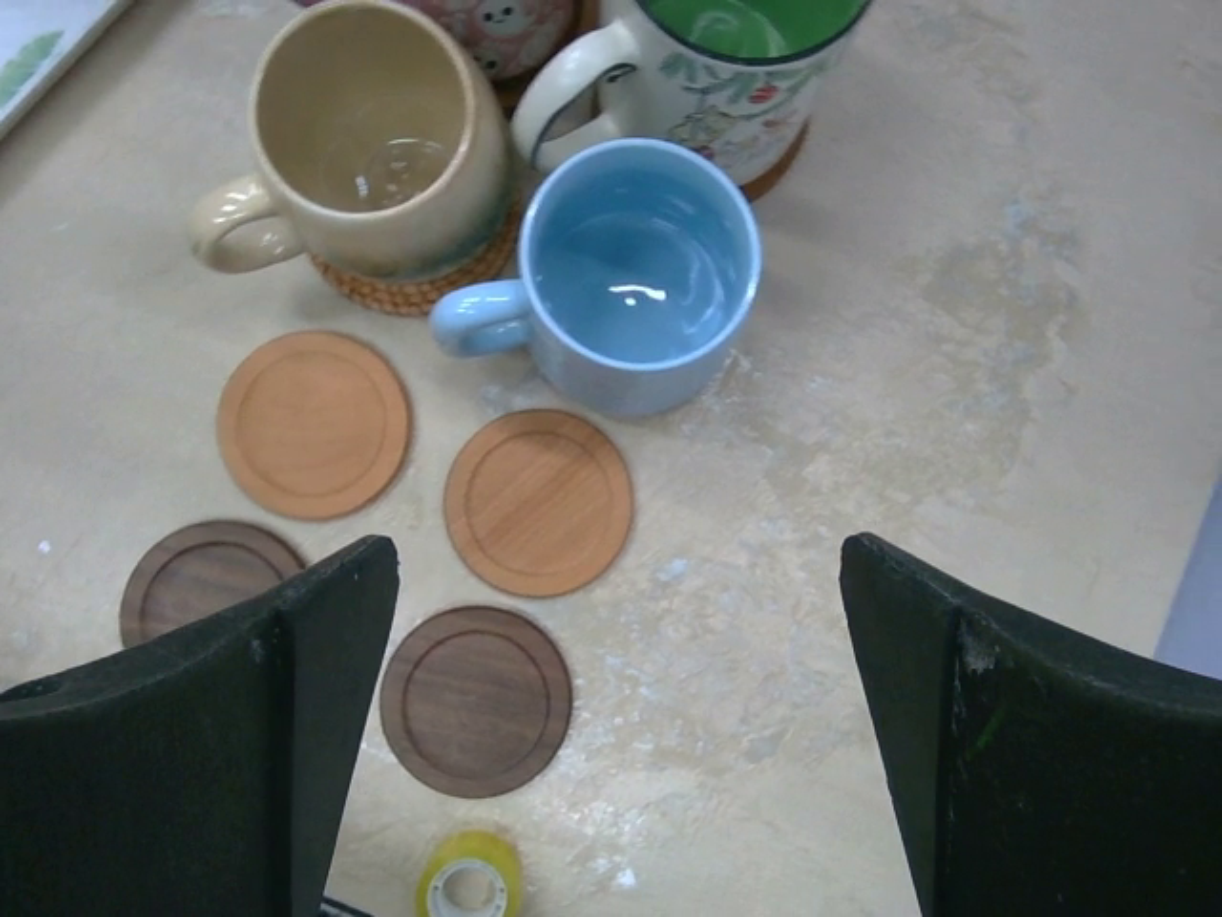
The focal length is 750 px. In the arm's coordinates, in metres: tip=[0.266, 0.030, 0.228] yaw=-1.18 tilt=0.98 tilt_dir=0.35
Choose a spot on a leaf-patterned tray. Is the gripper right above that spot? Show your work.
Leaf-patterned tray: pixel (41, 58)
Where the gripper would land: (596, 538)
Offset right in the image ~ -0.267 m
Offset up in the image ~ 0.230 m
Image right, in the arm's axes = (cos(yaw), sin(yaw)) = (cos(-1.18), sin(-1.18)) = (0.381, -0.925)
Image up, in the arm's axes = (-sin(yaw), cos(yaw)) = (0.925, 0.381)
Move = offset right * image right + offset up * image up = -0.267 * (0.381, -0.925) + 0.230 * (0.925, 0.381) = (0.111, 0.335) m
Goal = tip + move = (0.266, 0.030) + (0.111, 0.335) = (0.377, 0.365) m
Length of the move = sqrt(0.111**2 + 0.335**2) = 0.353 m
Lined up (within 0.02 m)? 0.353 >= 0.02, so no
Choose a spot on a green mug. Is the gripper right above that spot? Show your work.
Green mug: pixel (718, 77)
Where the gripper would land: (596, 538)
Offset right in the image ~ 0.042 m
Offset up in the image ~ 0.164 m
Image right, in the arm's axes = (cos(yaw), sin(yaw)) = (cos(-1.18), sin(-1.18)) = (0.381, -0.925)
Image up, in the arm's axes = (-sin(yaw), cos(yaw)) = (0.925, 0.381)
Move = offset right * image right + offset up * image up = 0.042 * (0.381, -0.925) + 0.164 * (0.925, 0.381) = (0.168, 0.024) m
Goal = tip + move = (0.266, 0.030) + (0.168, 0.024) = (0.434, 0.054) m
Length of the move = sqrt(0.168**2 + 0.024**2) = 0.170 m
Lined up (within 0.02 m)? 0.170 >= 0.02, so no
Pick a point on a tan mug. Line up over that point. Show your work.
Tan mug: pixel (384, 172)
Where the gripper would land: (596, 538)
Offset right in the image ~ -0.099 m
Offset up in the image ~ 0.171 m
Image right, in the arm's axes = (cos(yaw), sin(yaw)) = (cos(-1.18), sin(-1.18)) = (0.381, -0.925)
Image up, in the arm's axes = (-sin(yaw), cos(yaw)) = (0.925, 0.381)
Move = offset right * image right + offset up * image up = -0.099 * (0.381, -0.925) + 0.171 * (0.925, 0.381) = (0.120, 0.157) m
Goal = tip + move = (0.266, 0.030) + (0.120, 0.157) = (0.386, 0.187) m
Length of the move = sqrt(0.120**2 + 0.157**2) = 0.198 m
Already lined up (within 0.02 m)? 0.198 >= 0.02, so no
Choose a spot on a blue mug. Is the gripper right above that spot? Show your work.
Blue mug: pixel (631, 300)
Where the gripper would land: (596, 538)
Offset right in the image ~ 0.017 m
Offset up in the image ~ 0.114 m
Image right, in the arm's axes = (cos(yaw), sin(yaw)) = (cos(-1.18), sin(-1.18)) = (0.381, -0.925)
Image up, in the arm's axes = (-sin(yaw), cos(yaw)) = (0.925, 0.381)
Move = offset right * image right + offset up * image up = 0.017 * (0.381, -0.925) + 0.114 * (0.925, 0.381) = (0.112, 0.028) m
Goal = tip + move = (0.266, 0.030) + (0.112, 0.028) = (0.378, 0.058) m
Length of the move = sqrt(0.112**2 + 0.028**2) = 0.115 m
Lined up (within 0.02 m)? 0.115 >= 0.02, so no
